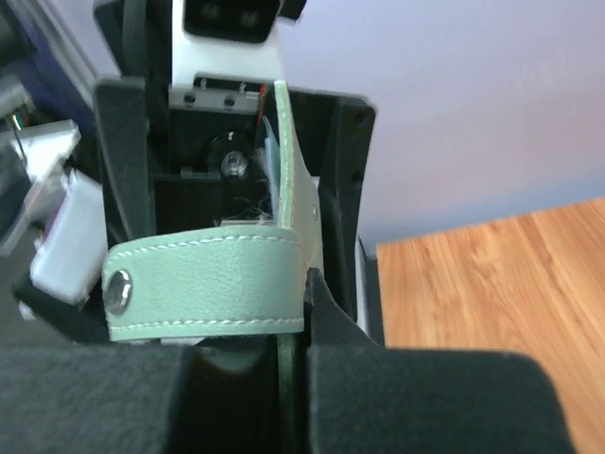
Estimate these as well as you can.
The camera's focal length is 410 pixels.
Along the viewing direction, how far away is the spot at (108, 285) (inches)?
3.6
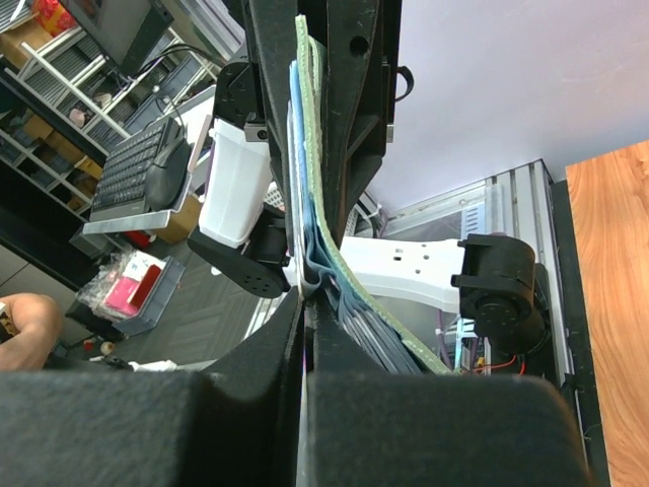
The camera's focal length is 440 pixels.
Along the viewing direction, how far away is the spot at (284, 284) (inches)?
19.2
